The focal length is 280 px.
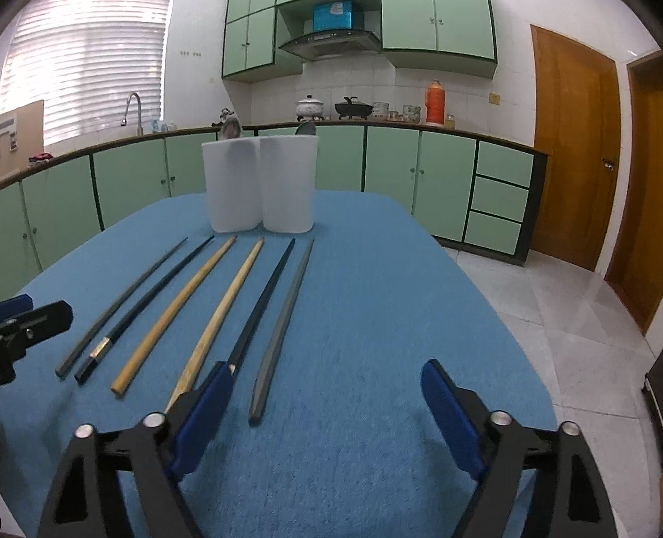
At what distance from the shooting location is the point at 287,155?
0.296 m

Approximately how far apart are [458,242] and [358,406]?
178.4 centimetres

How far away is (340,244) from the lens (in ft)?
1.005

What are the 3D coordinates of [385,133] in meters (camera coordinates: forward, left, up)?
(1.614, -0.348, 0.888)

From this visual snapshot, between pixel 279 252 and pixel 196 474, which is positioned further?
pixel 279 252

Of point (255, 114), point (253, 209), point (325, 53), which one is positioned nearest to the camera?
point (253, 209)

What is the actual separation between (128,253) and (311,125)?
0.955 ft

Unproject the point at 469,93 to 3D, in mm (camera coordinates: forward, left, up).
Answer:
(1644, -1078, 1401)

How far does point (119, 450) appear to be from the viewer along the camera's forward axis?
46 millimetres

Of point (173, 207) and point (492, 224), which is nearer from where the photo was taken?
point (173, 207)

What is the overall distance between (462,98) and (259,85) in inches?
78.64

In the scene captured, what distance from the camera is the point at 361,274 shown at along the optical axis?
0.246 metres

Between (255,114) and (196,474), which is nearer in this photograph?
(196,474)

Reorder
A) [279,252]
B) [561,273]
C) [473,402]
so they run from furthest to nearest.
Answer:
[561,273] > [279,252] > [473,402]

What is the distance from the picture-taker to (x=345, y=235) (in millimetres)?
337

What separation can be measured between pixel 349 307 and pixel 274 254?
117 millimetres

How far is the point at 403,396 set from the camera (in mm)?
127

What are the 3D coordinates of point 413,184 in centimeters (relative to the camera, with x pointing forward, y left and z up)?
(167.4, -53.1, 55.6)

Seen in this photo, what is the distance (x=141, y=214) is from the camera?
1.563 ft

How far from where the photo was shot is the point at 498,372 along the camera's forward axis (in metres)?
0.138

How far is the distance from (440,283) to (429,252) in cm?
7.1

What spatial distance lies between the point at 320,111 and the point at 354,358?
2.293m

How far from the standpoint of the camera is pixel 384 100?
1.970 m
